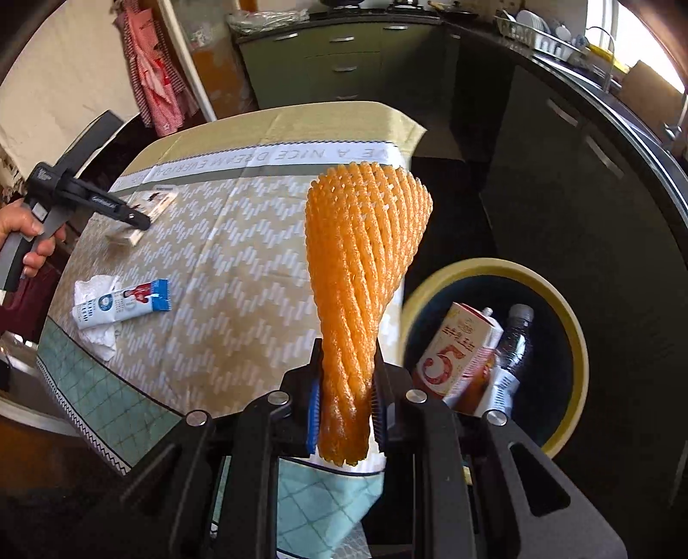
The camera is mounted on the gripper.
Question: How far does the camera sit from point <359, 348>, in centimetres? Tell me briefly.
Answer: The distance from the camera to point <359, 348> is 9.4 centimetres.

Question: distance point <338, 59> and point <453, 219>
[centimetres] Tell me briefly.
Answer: The Euclidean distance from point <338, 59> to point <453, 219> measures 122.8 centimetres.

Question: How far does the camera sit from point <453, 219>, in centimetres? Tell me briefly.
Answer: The distance from the camera to point <453, 219> is 105.2 centimetres.

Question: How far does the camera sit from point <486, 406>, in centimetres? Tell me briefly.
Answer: The distance from the camera to point <486, 406> is 20.6 centimetres.

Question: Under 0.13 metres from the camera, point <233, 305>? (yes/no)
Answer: No.

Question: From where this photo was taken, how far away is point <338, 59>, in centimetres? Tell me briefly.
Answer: From where the picture was taken, point <338, 59> is about 120.2 centimetres away.

